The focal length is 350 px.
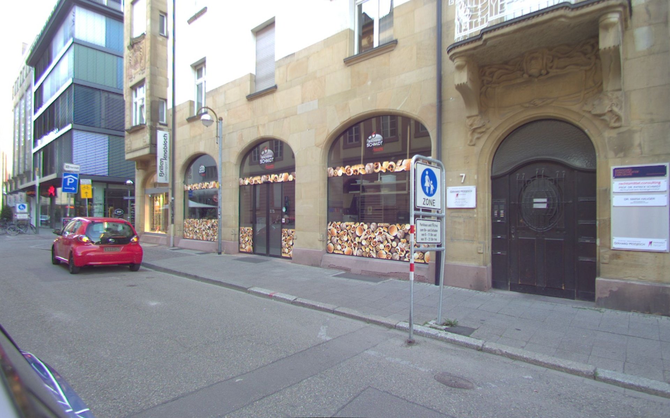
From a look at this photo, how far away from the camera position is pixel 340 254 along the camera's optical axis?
883 cm

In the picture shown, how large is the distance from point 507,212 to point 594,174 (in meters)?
1.40

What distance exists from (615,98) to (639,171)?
1.07m

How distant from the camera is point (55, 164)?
2914 centimetres

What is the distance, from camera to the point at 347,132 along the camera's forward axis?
913cm

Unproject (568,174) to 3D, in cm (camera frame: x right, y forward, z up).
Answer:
(395, 575, 53)

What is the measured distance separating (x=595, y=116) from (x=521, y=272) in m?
2.70

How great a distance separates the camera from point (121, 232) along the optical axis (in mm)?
9924

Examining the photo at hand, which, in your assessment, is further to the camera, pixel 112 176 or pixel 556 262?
pixel 112 176

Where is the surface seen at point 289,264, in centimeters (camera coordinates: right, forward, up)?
(-112, 956, -151)

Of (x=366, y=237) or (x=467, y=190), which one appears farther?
(x=366, y=237)

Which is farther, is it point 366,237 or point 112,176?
point 112,176

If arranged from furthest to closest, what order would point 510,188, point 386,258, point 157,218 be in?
point 157,218
point 386,258
point 510,188

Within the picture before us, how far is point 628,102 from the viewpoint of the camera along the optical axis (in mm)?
5017

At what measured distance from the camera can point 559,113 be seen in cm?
565

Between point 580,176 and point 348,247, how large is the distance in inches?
195

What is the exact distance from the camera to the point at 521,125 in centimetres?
625

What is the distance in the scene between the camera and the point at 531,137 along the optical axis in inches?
369

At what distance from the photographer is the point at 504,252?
635 centimetres

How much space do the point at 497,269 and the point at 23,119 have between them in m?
57.2

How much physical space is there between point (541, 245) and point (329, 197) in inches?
193

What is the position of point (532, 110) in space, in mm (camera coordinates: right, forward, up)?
(3427, 5885, 1592)

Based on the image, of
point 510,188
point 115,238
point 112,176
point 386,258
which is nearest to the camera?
point 510,188
